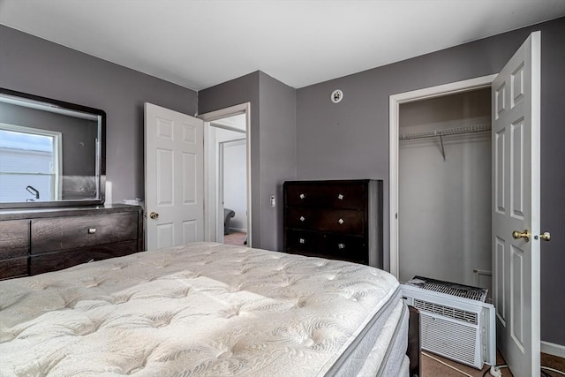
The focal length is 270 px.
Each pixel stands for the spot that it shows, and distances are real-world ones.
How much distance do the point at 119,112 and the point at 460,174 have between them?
11.5 feet

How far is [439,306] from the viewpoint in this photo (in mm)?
1966

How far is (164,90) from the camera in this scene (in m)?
3.09

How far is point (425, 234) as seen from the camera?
3068mm

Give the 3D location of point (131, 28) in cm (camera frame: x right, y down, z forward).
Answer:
(-116, -123, 212)

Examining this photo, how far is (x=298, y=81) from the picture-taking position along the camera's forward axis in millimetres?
3131

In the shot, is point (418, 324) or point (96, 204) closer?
point (418, 324)

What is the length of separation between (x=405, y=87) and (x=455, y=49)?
1.54 ft

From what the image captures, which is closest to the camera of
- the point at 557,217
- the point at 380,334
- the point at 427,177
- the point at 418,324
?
the point at 380,334

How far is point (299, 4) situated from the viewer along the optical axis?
1865mm

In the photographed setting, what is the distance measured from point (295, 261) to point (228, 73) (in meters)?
2.30

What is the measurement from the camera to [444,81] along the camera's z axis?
243cm

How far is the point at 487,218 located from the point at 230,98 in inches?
116

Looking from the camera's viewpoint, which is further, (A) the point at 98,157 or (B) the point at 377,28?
(A) the point at 98,157

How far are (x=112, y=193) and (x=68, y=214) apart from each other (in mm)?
722

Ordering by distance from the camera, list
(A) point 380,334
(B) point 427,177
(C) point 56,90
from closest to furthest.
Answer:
(A) point 380,334 → (C) point 56,90 → (B) point 427,177

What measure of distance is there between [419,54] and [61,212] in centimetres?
318

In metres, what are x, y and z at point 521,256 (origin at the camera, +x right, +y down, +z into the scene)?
(1.41, 0.40, 1.62)

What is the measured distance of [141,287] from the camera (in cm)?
99

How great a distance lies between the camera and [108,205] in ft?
8.36

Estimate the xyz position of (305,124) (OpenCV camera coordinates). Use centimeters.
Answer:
(28, -77, 327)

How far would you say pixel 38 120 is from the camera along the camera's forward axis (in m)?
2.20

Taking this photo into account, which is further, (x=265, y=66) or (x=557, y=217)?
(x=265, y=66)
